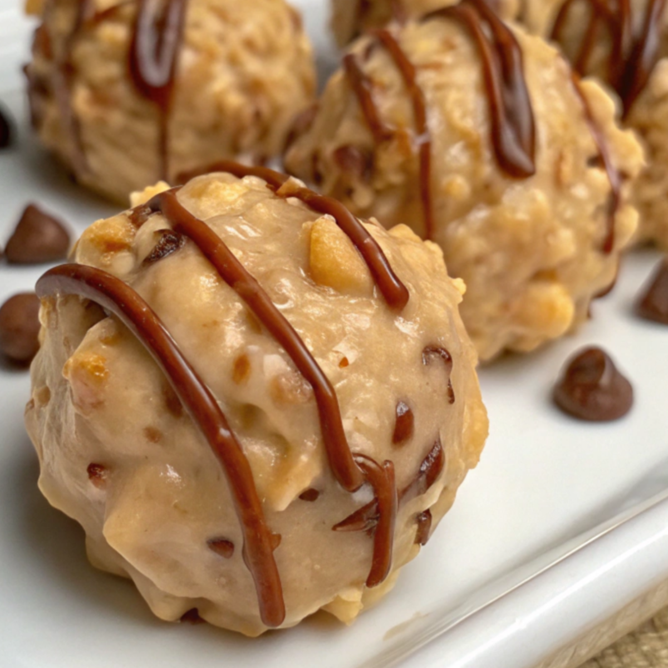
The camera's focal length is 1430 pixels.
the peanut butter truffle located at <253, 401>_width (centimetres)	3.7
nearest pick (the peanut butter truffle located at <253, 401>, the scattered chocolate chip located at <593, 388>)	peanut butter truffle
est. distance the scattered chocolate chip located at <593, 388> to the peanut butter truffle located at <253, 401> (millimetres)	50
